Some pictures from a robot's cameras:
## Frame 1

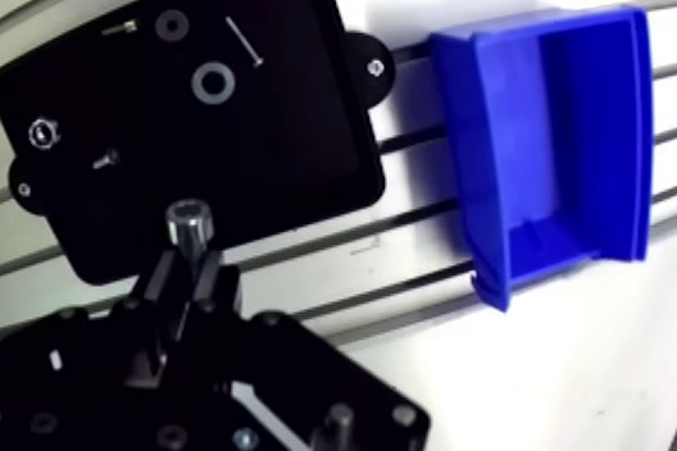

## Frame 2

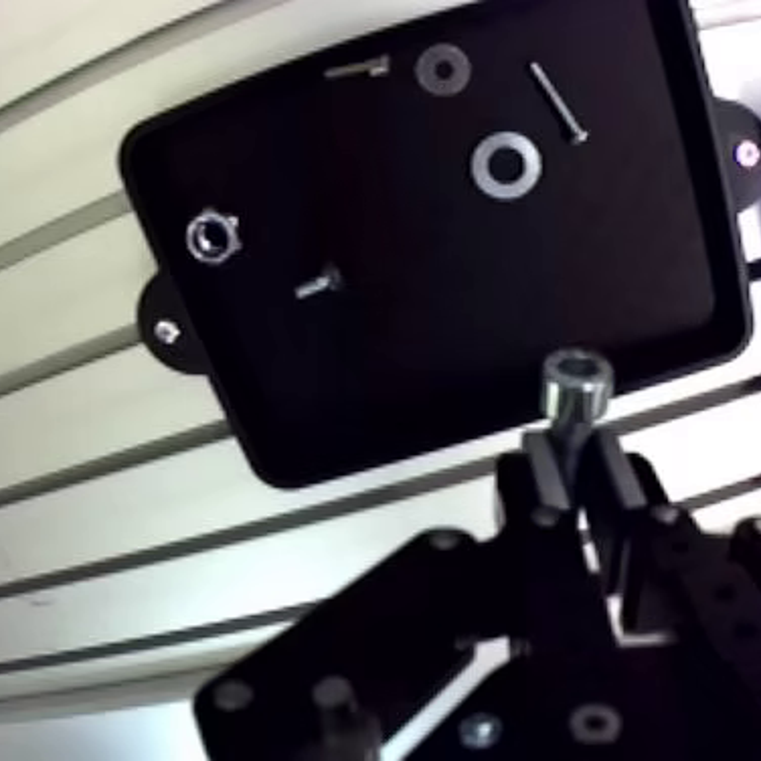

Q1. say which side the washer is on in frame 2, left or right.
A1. right

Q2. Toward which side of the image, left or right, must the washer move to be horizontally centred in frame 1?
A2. right

